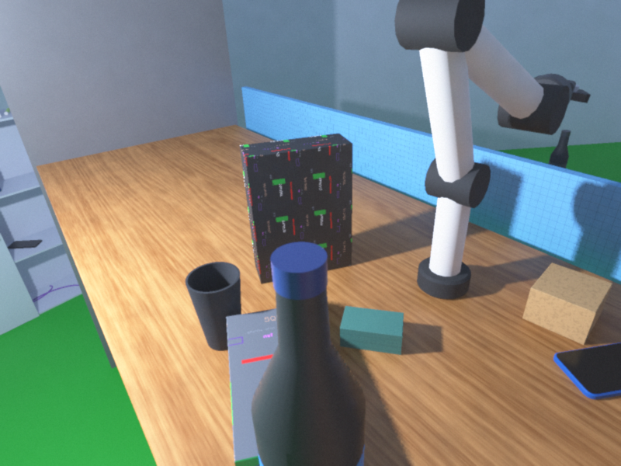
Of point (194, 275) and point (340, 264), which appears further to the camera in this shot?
point (340, 264)

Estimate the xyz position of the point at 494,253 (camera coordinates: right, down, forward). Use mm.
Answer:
(338, 38, 757)

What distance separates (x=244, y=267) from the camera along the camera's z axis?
0.750m

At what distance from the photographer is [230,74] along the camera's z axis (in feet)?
5.101

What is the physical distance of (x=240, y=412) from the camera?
40.4cm

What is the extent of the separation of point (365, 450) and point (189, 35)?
142.1cm

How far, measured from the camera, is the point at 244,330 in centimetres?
50.6

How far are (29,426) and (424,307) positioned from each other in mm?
1607

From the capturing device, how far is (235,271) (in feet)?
1.831

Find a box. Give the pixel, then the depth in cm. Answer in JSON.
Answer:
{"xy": [567, 302], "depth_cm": 54.7}

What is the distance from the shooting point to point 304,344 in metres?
0.228

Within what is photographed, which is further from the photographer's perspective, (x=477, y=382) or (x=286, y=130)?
(x=286, y=130)

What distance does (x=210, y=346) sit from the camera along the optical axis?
0.573 metres

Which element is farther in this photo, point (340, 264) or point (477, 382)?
point (340, 264)

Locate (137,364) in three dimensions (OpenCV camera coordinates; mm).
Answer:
(-235, 178, 556)

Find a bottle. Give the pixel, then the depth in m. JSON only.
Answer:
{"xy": [307, 373], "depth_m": 0.236}

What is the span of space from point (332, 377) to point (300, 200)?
0.430 metres

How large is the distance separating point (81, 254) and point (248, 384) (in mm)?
556

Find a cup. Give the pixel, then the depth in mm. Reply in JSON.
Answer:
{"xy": [216, 301], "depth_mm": 519}

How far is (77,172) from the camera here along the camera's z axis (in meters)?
1.235
